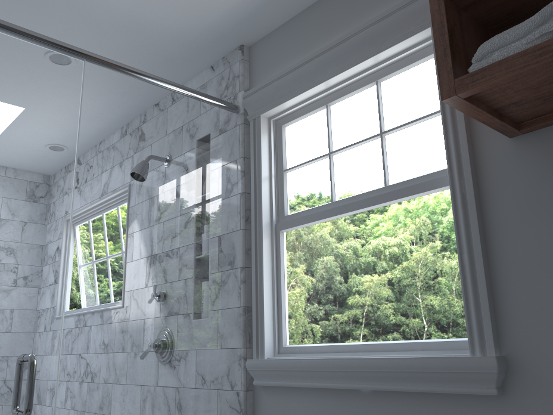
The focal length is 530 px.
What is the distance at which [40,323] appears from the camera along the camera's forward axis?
18.5 ft

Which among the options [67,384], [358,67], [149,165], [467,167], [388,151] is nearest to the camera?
[467,167]

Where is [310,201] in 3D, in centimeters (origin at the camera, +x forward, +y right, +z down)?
(1544, 100, -18)

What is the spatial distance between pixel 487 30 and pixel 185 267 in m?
4.43

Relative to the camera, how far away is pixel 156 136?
21.1ft

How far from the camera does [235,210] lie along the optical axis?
5.96 m

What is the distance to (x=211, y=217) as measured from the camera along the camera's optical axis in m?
5.85

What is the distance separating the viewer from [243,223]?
2.24 m

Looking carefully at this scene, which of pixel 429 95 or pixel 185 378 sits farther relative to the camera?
pixel 185 378

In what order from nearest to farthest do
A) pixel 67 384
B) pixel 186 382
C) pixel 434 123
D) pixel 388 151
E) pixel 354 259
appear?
1. pixel 434 123
2. pixel 186 382
3. pixel 67 384
4. pixel 354 259
5. pixel 388 151

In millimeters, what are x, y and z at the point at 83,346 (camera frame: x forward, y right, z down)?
(5153, -1884, 1356)

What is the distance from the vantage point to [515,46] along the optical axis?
1134mm

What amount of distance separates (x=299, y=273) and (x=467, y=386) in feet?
43.5

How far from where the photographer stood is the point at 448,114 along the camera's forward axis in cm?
160

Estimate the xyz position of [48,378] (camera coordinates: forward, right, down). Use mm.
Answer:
(5200, -2241, 1678)

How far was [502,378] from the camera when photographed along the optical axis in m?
1.37

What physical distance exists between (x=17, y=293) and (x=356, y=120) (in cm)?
415

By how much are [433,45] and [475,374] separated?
998 millimetres

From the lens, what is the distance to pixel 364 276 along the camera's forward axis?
14123 millimetres

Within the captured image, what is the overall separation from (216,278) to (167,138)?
1.99 meters

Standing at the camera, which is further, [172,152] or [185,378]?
[172,152]

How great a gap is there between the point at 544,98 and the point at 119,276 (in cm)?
515

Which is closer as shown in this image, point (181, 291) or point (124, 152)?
point (181, 291)
